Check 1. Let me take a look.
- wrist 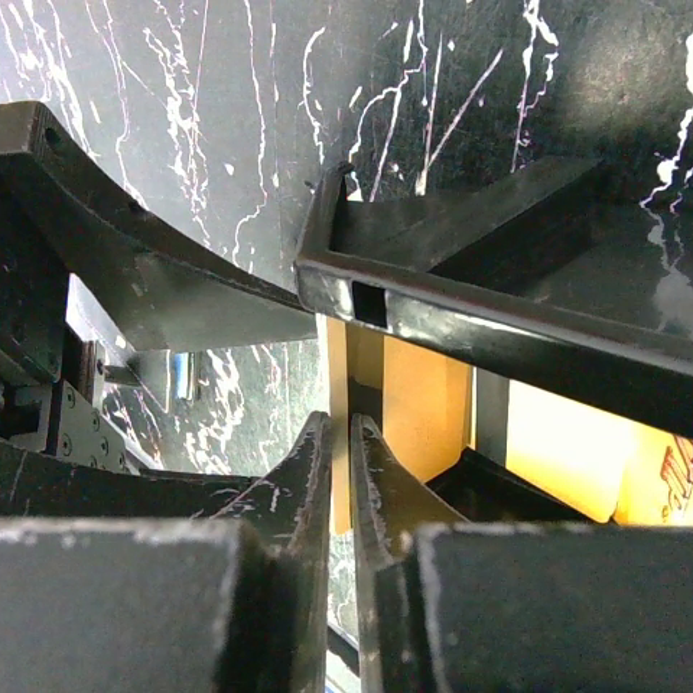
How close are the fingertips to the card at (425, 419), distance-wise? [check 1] My estimate: 2.6cm.
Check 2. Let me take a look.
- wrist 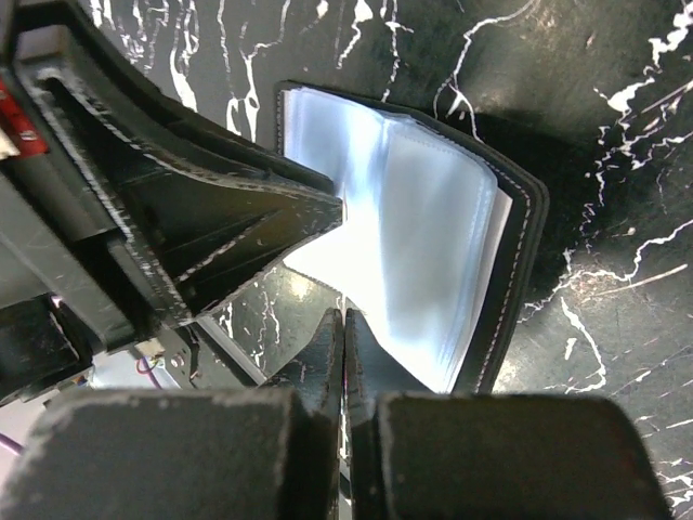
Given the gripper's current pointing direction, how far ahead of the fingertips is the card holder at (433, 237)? It's 2.3cm.
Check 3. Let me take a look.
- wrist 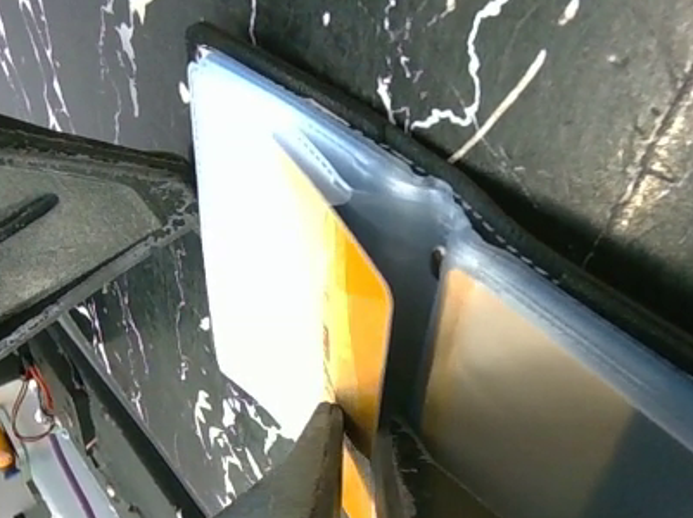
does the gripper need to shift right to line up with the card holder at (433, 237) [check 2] yes
